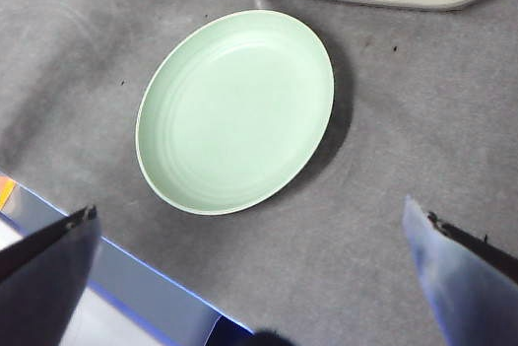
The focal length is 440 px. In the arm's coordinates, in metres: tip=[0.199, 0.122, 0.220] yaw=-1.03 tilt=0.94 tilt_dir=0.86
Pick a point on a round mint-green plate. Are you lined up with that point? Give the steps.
Round mint-green plate: pixel (236, 107)
Where the gripper would land if it went straight down: (374, 307)
Gap right in the picture ≈ -0.103 m
Gap up in the picture ≈ 0.175 m
Picture right, in the arm's axes = (cos(yaw), sin(yaw)) = (cos(-1.03), sin(-1.03)) = (0.515, -0.857)
Picture up, in the arm's axes = (-sin(yaw), cos(yaw)) = (0.857, 0.515)
Move = gap right × picture right + gap up × picture up = -0.103 × (0.515, -0.857) + 0.175 × (0.857, 0.515) = (0.097, 0.178) m
Goal = tip + move = (0.199, 0.122) + (0.097, 0.178) = (0.296, 0.300) m
Length of the move = √(0.097² + 0.178²) = 0.203 m
Lined up (within 0.02 m)? 0.203 ≥ 0.02, so no
